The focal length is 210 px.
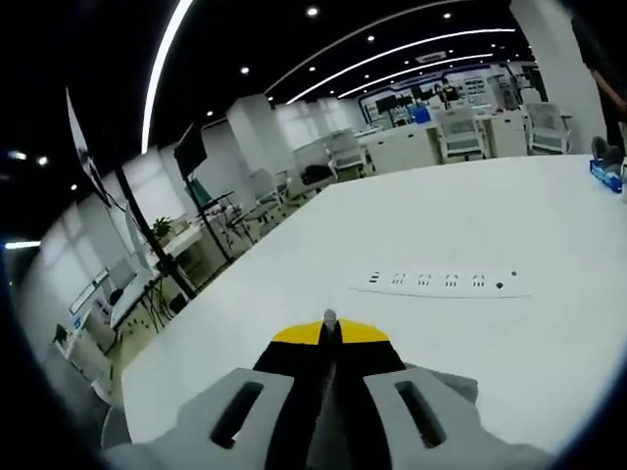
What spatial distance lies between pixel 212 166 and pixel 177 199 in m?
1.080

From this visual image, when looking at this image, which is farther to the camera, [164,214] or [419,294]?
[164,214]

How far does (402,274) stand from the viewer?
31.3cm

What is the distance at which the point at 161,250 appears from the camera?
1.993 ft

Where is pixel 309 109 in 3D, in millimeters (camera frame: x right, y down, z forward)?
(-464, -3626, 5549)

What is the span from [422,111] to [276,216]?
2.940 meters

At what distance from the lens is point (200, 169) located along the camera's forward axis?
3.901 m

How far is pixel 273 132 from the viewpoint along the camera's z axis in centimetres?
407.8

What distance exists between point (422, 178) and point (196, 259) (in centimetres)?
337.0

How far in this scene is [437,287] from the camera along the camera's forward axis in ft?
0.842

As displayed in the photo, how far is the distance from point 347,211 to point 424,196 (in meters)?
0.241

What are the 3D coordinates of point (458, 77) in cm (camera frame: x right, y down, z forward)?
(378.4, -428.0, 376.3)

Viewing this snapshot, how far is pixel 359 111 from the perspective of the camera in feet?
18.661

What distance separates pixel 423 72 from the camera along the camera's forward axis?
4355 mm

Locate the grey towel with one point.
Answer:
(330, 316)

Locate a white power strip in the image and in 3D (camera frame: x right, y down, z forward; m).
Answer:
(441, 282), at (0.170, 0.078, 0.260)

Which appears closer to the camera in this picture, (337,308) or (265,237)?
(337,308)

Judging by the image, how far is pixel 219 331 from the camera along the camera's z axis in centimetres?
34.7

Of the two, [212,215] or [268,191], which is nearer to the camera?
[212,215]
